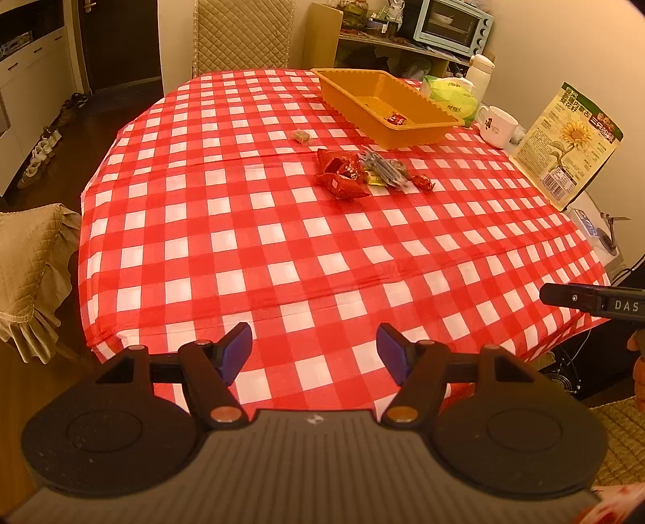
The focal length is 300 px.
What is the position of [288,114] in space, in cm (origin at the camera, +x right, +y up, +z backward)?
(-5.1, 26.9, -53.0)

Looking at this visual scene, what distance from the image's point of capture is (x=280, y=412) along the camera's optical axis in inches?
2.40

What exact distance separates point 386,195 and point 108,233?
37.9cm

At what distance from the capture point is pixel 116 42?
1.87m

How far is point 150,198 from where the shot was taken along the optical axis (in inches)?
13.81

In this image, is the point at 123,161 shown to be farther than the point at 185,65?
No

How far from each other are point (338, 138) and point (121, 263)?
1.301 ft

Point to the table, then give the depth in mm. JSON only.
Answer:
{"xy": [225, 242], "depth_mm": 327}

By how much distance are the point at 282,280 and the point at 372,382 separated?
0.14 m

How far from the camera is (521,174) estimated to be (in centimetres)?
55.6

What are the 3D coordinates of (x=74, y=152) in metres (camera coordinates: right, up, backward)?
(-1.759, 0.749, -1.571)

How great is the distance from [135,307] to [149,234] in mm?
98

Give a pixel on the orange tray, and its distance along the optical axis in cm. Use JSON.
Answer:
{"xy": [415, 132], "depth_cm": 47.7}

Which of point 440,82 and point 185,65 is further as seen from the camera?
point 185,65

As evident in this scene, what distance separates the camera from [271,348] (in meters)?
0.26

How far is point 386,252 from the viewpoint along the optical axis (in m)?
0.35

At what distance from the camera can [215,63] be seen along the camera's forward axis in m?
1.06

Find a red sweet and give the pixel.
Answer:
[395,117]

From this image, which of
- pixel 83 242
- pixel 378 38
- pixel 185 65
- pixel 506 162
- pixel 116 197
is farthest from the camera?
pixel 185 65

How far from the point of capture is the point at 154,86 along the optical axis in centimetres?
225.6
